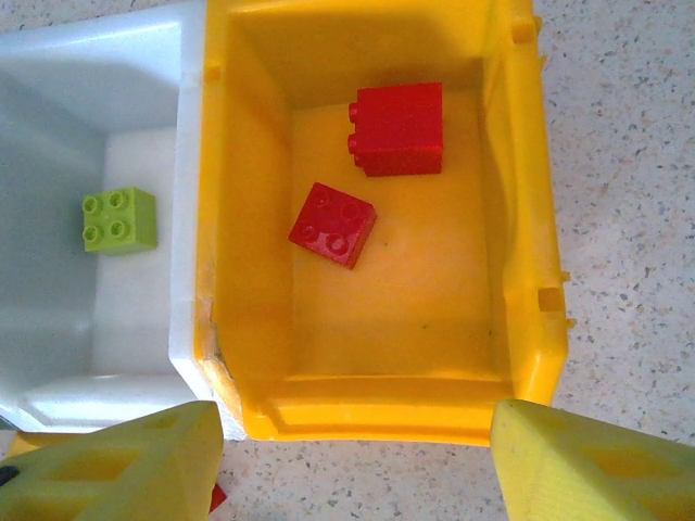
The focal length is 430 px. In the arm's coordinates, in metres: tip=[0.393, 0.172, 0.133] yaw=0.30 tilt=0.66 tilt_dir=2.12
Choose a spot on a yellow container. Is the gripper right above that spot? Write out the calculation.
Yellow container: at (379, 385)
Where the gripper would land: (392, 386)
Error right in the image ≈ -0.006 m
Error up in the image ≈ 0.000 m
Image right, in the arm's axes = (cos(yaw), sin(yaw)) = (cos(0.30), sin(0.30)) = (0.955, 0.296)
Image up, in the arm's axes = (-sin(yaw), cos(yaw)) = (-0.296, 0.955)
Move = error right × image right + error up × image up = -0.006 × (0.955, 0.296) + 0.000 × (-0.296, 0.955) = (-0.006, -0.002) m
Goal = tip + move = (0.393, 0.172) + (-0.006, -0.002) = (0.387, 0.170) m
Distance to move = √((-0.006)² + (-0.002)²) = 0.006 m
Lined up (within 0.02 m)? 0.006 < 0.02, so yes
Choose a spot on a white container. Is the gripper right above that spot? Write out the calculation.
White container: at (98, 65)
Where the gripper would land: (392, 386)
Error right in the image ≈ -0.126 m
Error up in the image ≈ 0.143 m
Image right, in the arm's axes = (cos(yaw), sin(yaw)) = (cos(0.30), sin(0.30)) = (0.955, 0.296)
Image up, in the arm's axes = (-sin(yaw), cos(yaw)) = (-0.296, 0.955)
Move = error right × image right + error up × image up = -0.126 × (0.955, 0.296) + 0.143 × (-0.296, 0.955) = (-0.163, 0.099) m
Goal = tip + move = (0.393, 0.172) + (-0.163, 0.099) = (0.230, 0.271) m
Distance to move = √((-0.163)² + 0.099²) = 0.191 m
Lined up (within 0.02 m)? 0.191 ≥ 0.02, so no
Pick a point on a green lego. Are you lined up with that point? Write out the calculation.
Green lego: at (119, 219)
Where the gripper would land: (392, 386)
Error right in the image ≈ -0.147 m
Error up in the image ≈ 0.084 m
Image right, in the arm's axes = (cos(yaw), sin(yaw)) = (cos(0.30), sin(0.30)) = (0.955, 0.296)
Image up, in the arm's axes = (-sin(yaw), cos(yaw)) = (-0.296, 0.955)
Move = error right × image right + error up × image up = -0.147 × (0.955, 0.296) + 0.084 × (-0.296, 0.955) = (-0.165, 0.037) m
Goal = tip + move = (0.393, 0.172) + (-0.165, 0.037) = (0.228, 0.209) m
Distance to move = √((-0.165)² + 0.037²) = 0.169 m
Lined up (within 0.02 m)? 0.169 ≥ 0.02, so no
